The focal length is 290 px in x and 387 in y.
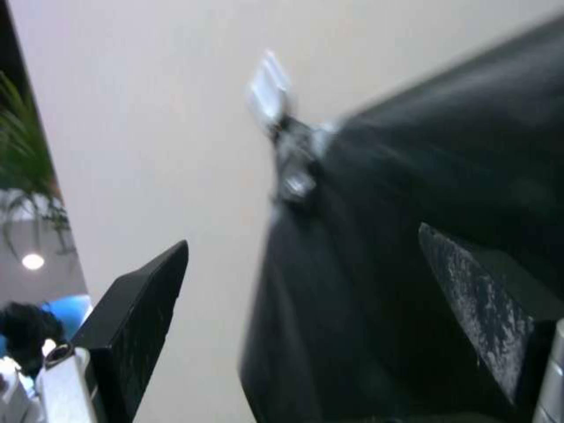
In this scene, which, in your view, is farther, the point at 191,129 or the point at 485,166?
the point at 191,129

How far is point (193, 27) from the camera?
33.7 centimetres

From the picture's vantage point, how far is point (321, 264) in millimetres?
212

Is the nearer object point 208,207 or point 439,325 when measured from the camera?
point 439,325

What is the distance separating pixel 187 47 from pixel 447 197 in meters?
0.315

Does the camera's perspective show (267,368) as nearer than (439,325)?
No

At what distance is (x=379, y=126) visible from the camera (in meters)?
0.184

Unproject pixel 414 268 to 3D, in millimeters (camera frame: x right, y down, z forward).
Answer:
(79, 25, 172)

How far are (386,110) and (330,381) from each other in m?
0.148

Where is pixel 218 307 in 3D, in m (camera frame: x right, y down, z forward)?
(-0.077, 0.085, 0.341)

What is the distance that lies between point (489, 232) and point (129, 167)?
487mm

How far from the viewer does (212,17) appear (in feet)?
1.035

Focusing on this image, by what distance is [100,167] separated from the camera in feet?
1.793

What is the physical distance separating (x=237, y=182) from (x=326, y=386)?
0.569ft

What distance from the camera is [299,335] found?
22.6 cm

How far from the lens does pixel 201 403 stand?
0.380 m

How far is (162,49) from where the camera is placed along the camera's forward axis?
0.381m
